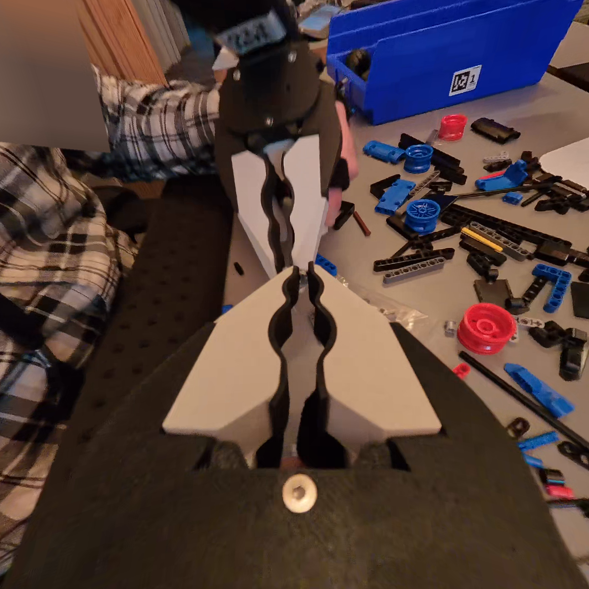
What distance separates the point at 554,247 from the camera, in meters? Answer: Maybe 0.230 meters.
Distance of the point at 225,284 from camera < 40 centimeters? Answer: Yes
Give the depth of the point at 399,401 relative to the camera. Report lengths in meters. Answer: I'd estimate 0.069 meters.
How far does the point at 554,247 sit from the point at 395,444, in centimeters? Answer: It comes to 26.7 centimeters.
